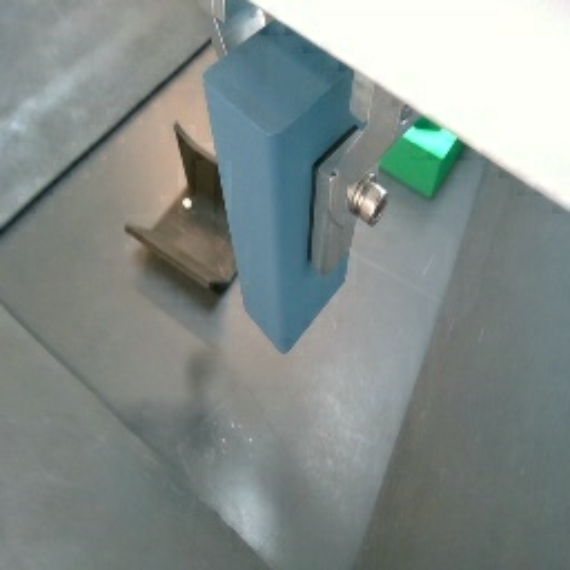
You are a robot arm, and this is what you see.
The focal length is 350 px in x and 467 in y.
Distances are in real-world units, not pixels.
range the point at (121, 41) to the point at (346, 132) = 57.3 cm
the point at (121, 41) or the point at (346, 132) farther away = The point at (121, 41)
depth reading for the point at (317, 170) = 10.8 cm
